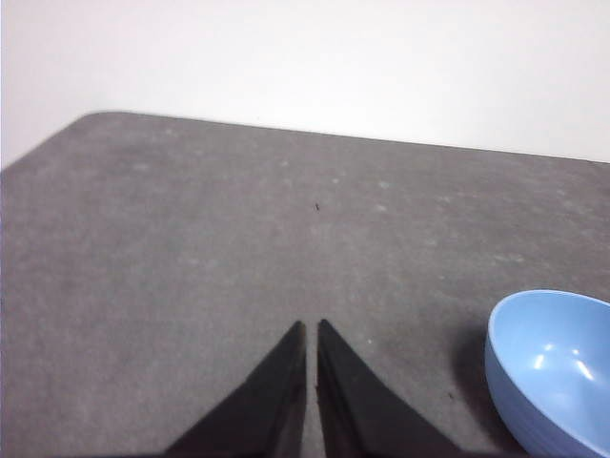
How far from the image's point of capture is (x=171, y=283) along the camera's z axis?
13.15 inches

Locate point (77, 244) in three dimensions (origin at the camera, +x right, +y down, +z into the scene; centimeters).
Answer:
(-19.5, 1.3, 36.2)

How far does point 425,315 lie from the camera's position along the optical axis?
0.341 meters

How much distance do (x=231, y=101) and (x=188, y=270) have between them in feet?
1.339

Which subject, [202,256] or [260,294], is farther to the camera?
[202,256]

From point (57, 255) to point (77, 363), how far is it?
0.401ft

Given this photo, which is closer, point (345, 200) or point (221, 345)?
point (221, 345)

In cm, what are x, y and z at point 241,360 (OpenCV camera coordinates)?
(-4.5, 8.4, 27.7)

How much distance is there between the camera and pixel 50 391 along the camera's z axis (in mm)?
240

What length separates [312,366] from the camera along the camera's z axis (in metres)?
0.278

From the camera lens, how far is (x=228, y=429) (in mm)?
73

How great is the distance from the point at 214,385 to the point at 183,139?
1.413ft

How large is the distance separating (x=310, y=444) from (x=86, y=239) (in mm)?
258

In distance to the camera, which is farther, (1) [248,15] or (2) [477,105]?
(2) [477,105]

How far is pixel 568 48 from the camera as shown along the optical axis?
0.677 m

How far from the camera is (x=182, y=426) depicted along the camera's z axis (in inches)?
9.13

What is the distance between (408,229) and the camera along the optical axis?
1.522 feet

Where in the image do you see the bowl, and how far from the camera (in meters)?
(553, 368), 0.296 meters
